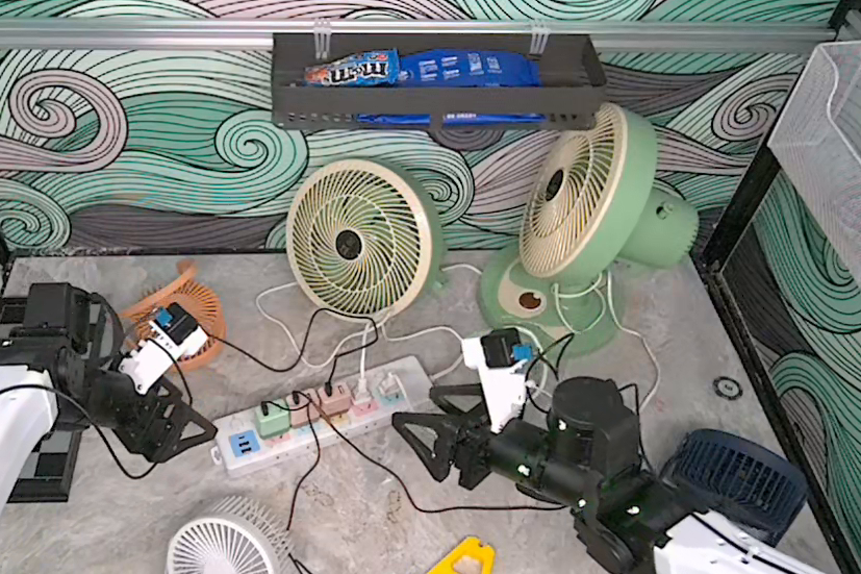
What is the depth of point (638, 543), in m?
0.591
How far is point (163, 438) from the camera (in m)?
0.761
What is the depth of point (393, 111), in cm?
91.3
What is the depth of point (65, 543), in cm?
92.3
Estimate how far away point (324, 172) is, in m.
1.074
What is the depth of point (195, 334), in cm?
78.0
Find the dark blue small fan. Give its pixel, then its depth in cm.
(756, 487), 83.0 cm
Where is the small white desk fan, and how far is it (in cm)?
(224, 565), 79.9 cm
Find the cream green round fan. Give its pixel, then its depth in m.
(365, 239), 1.052 m
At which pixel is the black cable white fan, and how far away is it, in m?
(228, 568), 0.797 m
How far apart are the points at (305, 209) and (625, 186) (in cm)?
44.1
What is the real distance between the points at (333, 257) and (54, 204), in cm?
47.0
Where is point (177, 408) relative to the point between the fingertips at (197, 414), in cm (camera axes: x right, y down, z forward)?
-0.5, -1.7, -8.9
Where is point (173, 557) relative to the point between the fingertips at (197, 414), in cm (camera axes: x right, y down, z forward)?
-2.0, 15.1, -3.6
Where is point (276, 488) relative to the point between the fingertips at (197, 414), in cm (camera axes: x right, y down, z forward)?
8.3, 10.9, 11.2
